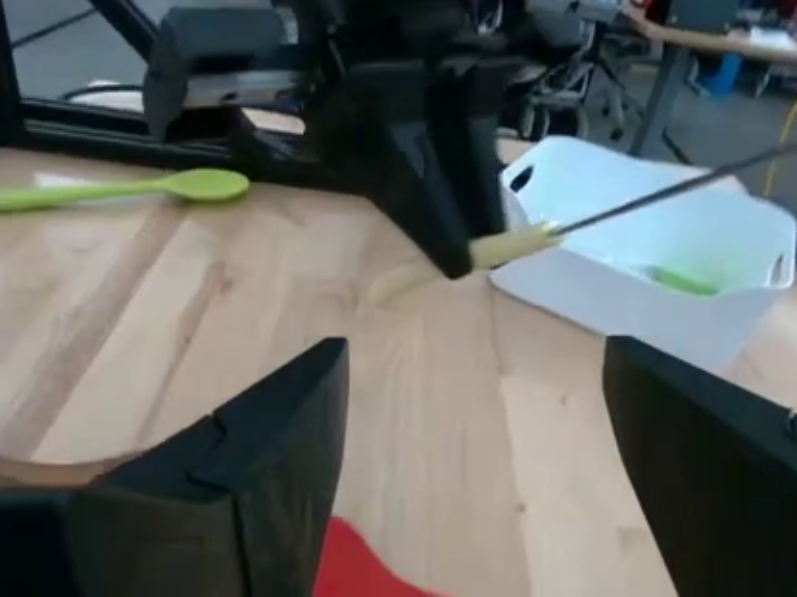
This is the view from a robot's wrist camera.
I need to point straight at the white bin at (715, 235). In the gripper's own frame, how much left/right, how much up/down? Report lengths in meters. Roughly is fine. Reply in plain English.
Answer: Move 0.22 m right and 0.10 m down.
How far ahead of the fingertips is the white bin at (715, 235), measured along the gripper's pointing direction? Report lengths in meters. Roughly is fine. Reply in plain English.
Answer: Roughly 0.36 m.
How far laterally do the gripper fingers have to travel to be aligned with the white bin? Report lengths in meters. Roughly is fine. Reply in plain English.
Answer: 0.22 m right.
